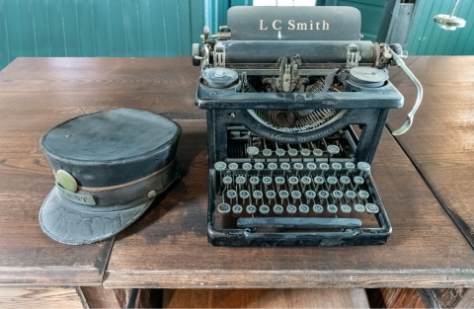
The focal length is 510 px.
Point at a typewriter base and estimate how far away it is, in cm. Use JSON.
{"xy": [296, 236], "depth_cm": 71.7}
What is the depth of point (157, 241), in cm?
73.4
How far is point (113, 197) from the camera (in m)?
0.733
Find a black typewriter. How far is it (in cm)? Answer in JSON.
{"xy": [295, 125], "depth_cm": 86.3}
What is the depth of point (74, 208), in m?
0.745
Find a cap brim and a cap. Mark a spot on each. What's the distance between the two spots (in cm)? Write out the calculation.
Cap brim: at (84, 220), depth ≈ 73.3 cm
Cap: at (106, 172), depth ≈ 70.5 cm
Offset across the image ≈ 8.1 cm
Depth offset = 73.3 − 70.5 = 2.8 cm
Straight-line distance = √(offset across the image² + depth offset²) = √(8.1² + 2.8²) = 8.6 cm
